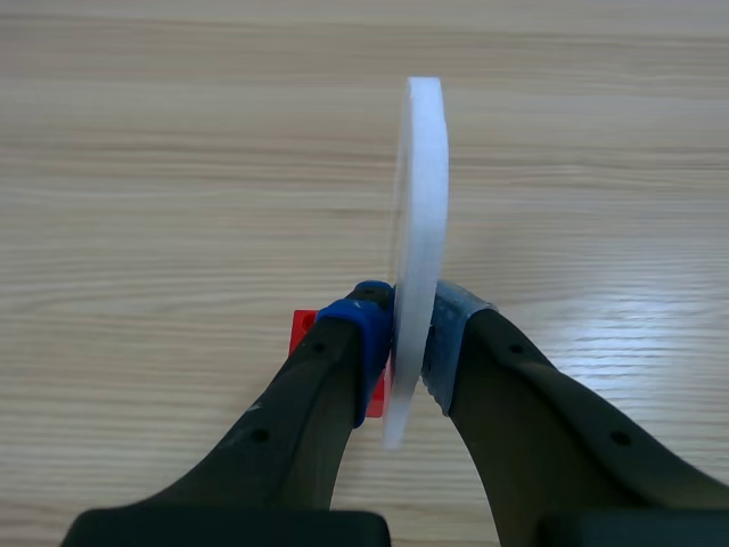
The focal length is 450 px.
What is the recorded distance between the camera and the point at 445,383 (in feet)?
0.43

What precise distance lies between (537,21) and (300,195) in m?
0.25

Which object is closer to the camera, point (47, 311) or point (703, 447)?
point (703, 447)

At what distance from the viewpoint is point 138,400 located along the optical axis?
6.99 inches

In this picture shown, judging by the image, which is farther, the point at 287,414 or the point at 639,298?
the point at 639,298

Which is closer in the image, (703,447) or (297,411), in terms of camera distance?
(297,411)

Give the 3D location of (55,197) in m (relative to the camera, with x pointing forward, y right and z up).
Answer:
(0.232, -0.164, 0.044)

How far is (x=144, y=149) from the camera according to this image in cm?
25.2

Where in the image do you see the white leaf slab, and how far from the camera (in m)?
(422, 194), 0.100 m

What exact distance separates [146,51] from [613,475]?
35.3 cm

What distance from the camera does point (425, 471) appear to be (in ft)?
0.55

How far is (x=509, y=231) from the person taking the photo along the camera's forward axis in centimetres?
22.8

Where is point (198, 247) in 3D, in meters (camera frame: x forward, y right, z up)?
(0.217, -0.083, 0.017)

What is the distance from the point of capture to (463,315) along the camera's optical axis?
0.12m

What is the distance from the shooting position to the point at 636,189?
0.809 feet

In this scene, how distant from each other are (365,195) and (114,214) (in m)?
0.13

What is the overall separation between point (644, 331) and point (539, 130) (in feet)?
0.45

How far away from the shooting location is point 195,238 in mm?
220
